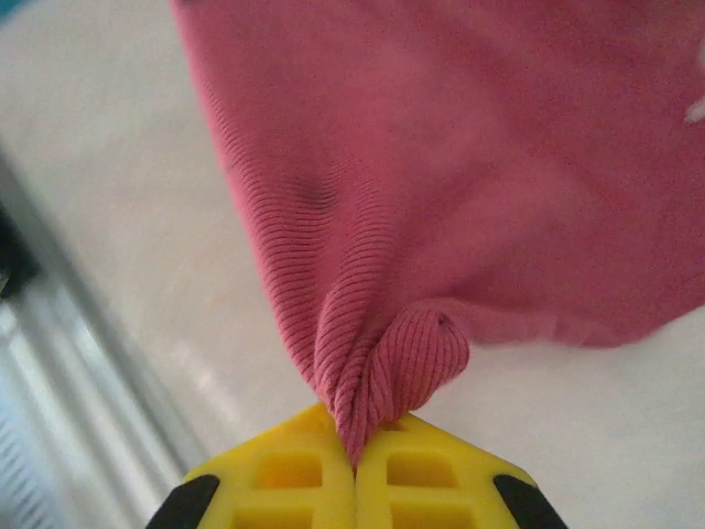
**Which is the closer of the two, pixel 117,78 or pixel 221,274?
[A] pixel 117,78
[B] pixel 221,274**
[B]

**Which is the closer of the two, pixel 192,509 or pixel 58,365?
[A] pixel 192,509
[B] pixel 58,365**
[A]

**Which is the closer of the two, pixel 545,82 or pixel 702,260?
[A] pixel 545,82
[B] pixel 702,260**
[B]

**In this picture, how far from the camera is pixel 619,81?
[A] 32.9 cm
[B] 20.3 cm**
[A]

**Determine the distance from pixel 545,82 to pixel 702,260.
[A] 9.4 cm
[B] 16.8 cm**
[B]

